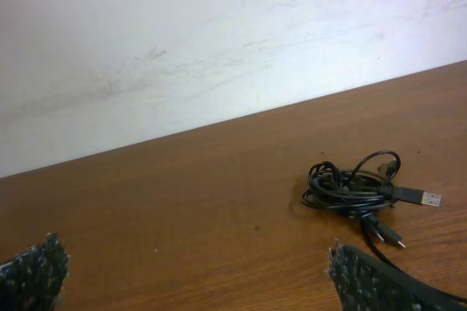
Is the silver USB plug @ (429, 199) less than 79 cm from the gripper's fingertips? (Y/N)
Y
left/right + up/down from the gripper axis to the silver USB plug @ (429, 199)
25.0 cm right, 10.7 cm down
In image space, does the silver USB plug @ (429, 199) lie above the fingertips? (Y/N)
Y
